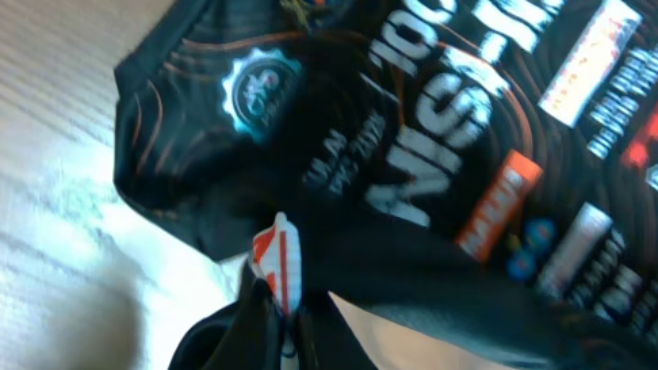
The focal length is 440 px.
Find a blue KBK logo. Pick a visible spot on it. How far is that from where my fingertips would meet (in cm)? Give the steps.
Where the fingertips would meet: at (284, 297), depth ≈ 9.5 cm
Blue KBK logo: at (260, 81), depth ≈ 26.7 cm
Forward = object depth - fingertip depth = 26.7 - 9.5 = 17.2 cm
Right of the fingertips ≈ -1.6 cm
Down from the fingertips ≈ -7.0 cm
Straight-line distance = sqrt(forward^2 + right^2 + down^2) = sqrt(17.2^2 + (-1.6)^2 + (-7.0)^2) = 18.6 cm
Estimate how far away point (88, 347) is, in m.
0.284
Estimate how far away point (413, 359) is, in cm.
32.5
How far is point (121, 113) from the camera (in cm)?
25.9
